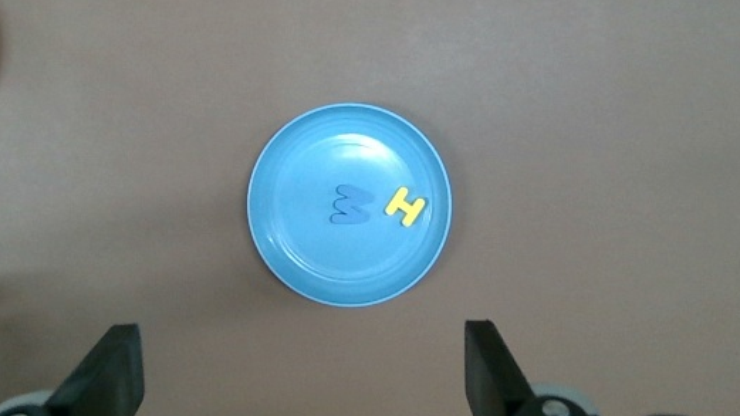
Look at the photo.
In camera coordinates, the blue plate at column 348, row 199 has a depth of 0.55m.
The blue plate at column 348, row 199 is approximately 0.20m in width.
